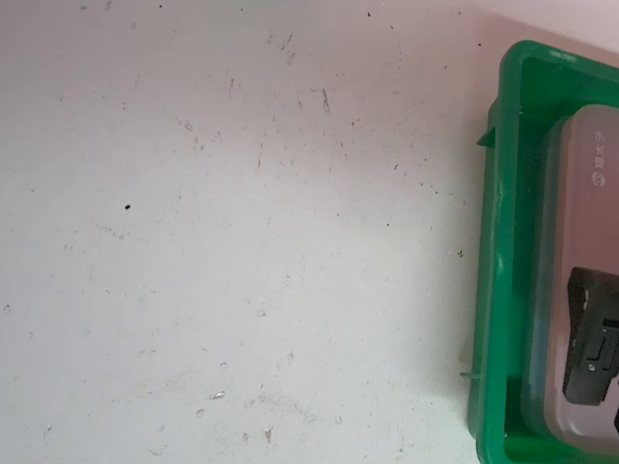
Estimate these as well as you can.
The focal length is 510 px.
(1) Tell me the distance from the camera to the tabletop at (x=97, y=257). Use mm. Don't use digits.
Solution: Three hundred fourteen millimetres
(2) how about the surface at (x=81, y=50), is it farther than 700 millimetres from the camera
True or false?
Solution: False
(3) What's the depth of the surface at (x=7, y=104) in this frame (mm)? Don't use digits.
Solution: Three hundred twenty-eight millimetres
(4) distance the surface at (x=22, y=101) and the tabletop at (x=97, y=257)
Use mm. Don't use digits.
Solution: Ninety-four millimetres
(5) How far do you reckon the surface at (x=111, y=457) is from the surface at (x=81, y=50) (mm)? Don't use digits.
Solution: Two hundred seventeen millimetres
(6) What's the z-distance of the surface at (x=41, y=107) from the camera (mm)? Don't use digits.
Solution: Three hundred twenty-nine millimetres
(7) Find the depth of the surface at (x=139, y=173). Use mm. Don't use digits.
Solution: Three hundred twenty-five millimetres
